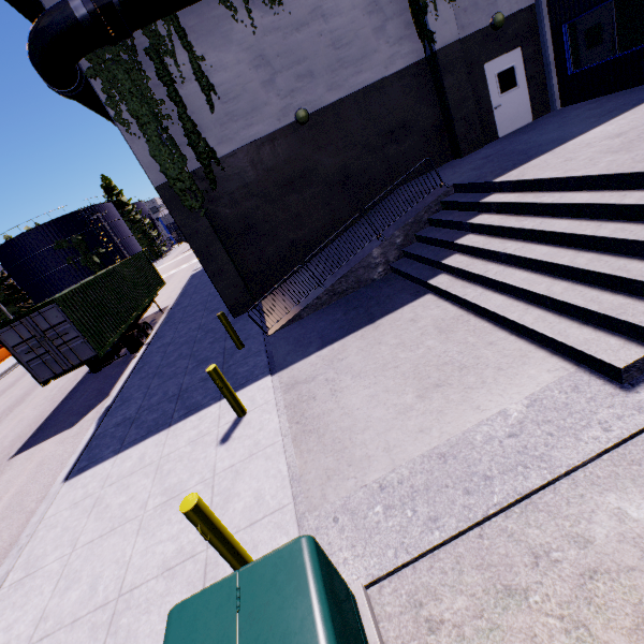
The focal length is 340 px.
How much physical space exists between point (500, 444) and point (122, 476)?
6746mm

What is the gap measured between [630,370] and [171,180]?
11.4 meters

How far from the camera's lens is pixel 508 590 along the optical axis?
3.01 meters

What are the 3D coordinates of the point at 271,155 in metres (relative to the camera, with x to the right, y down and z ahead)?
(-1.72, -5.62, 11.38)

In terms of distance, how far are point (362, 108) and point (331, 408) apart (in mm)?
10467

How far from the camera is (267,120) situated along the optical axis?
11.0 m

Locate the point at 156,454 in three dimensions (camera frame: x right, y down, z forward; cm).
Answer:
(-333, 264, 690)

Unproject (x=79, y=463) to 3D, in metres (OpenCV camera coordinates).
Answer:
(-5.61, 3.26, 7.96)

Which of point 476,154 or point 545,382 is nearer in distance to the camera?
point 545,382

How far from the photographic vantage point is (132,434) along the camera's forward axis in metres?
8.09

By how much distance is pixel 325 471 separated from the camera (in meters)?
4.78

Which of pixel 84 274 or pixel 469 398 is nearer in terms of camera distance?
pixel 469 398

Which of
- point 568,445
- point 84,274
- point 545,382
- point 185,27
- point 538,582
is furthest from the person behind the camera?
point 84,274

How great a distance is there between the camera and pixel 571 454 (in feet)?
12.0

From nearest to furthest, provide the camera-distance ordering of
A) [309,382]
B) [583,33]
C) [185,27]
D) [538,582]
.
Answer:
1. [538,582]
2. [309,382]
3. [185,27]
4. [583,33]

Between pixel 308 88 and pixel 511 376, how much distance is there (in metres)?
10.8

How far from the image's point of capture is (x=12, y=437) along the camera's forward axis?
492 inches

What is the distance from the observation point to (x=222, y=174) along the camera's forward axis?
11251 millimetres

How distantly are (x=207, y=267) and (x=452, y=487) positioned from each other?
33.3 ft

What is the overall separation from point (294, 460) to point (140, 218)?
269 feet

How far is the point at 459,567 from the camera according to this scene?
3295 mm

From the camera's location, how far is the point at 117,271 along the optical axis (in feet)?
53.5

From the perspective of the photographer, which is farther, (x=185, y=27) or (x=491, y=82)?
(x=491, y=82)
